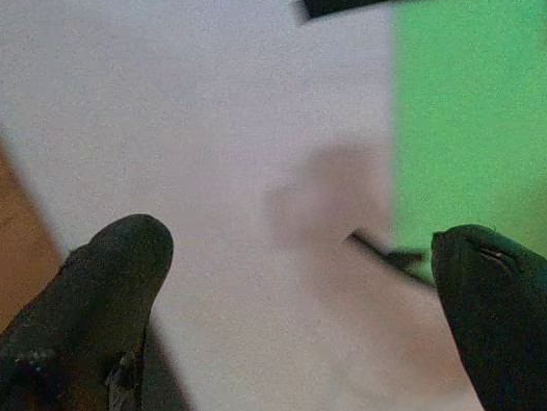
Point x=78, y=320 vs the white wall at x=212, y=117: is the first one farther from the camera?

nope

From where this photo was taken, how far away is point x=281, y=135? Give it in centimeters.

about 35.2 centimeters

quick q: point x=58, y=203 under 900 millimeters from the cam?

yep

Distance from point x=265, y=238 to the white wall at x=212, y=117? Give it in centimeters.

about 13.5 centimeters

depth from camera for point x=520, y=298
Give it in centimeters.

about 7.0 centimeters

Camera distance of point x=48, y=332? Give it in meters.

about 0.060 meters

